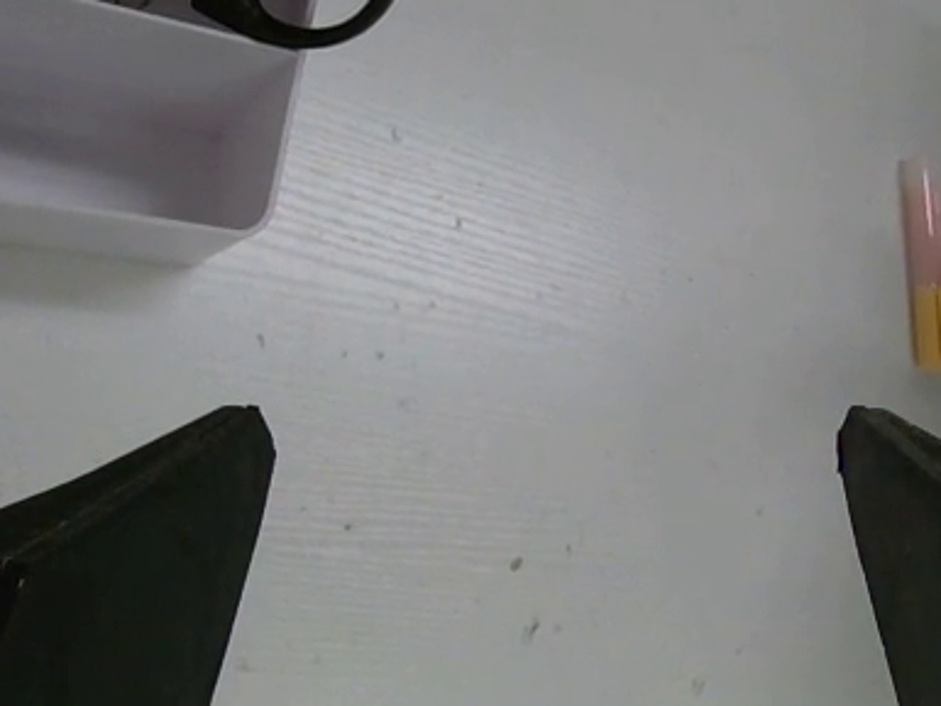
Is the gap between the fingertips and the white organizer at pixel (42, 113) smaller than 10 cm? Return a boolean.
Answer:
false
